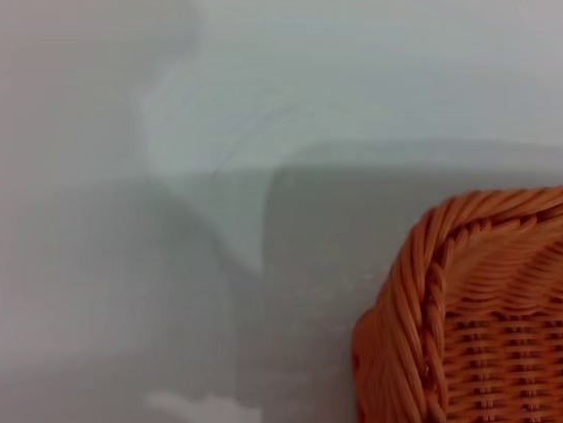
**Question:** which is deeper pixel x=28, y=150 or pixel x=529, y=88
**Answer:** Pixel x=529, y=88

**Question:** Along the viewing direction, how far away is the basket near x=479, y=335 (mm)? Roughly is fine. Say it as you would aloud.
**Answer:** Two hundred sixty-four millimetres

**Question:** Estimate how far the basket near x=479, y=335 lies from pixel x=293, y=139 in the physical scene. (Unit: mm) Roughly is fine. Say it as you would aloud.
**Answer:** One hundred seventeen millimetres

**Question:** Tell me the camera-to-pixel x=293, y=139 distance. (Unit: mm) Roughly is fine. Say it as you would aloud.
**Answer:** Two hundred eighty-eight millimetres

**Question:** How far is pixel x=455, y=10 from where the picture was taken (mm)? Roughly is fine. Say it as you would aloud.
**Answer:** Three hundred twenty-three millimetres

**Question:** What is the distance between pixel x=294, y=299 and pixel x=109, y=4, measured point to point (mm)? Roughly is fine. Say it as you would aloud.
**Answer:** One hundred fifty-seven millimetres

